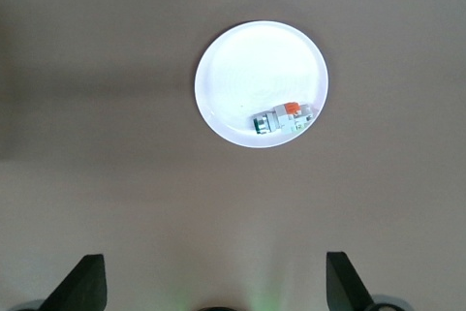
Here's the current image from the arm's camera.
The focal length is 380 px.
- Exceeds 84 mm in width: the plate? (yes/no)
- yes
